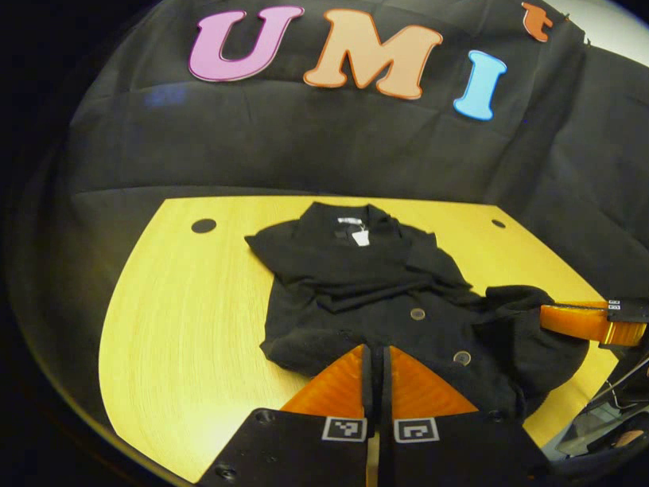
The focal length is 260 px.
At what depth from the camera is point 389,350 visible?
124 millimetres

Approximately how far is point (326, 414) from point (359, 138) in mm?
675

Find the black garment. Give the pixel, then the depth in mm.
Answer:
(381, 304), 320 mm

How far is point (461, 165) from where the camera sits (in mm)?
668

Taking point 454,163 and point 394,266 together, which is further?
point 454,163

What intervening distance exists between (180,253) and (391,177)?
1.948 ft

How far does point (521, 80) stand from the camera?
45.6cm

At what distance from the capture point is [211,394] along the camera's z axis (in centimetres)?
20.0

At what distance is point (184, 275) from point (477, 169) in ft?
2.748

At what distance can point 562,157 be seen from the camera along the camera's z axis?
1.754 feet

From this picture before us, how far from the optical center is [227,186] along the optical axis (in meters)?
0.650

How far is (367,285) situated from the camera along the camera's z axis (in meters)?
0.314

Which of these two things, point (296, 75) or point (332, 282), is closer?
point (332, 282)

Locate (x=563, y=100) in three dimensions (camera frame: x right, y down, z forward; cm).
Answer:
(77.0, -58.3, 41.7)

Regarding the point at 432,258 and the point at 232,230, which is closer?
the point at 432,258

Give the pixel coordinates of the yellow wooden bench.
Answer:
(166, 304)

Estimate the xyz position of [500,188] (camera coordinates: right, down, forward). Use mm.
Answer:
(594, -219, 691)

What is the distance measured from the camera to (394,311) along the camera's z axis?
0.311 m

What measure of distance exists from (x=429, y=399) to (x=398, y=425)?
0.026 m
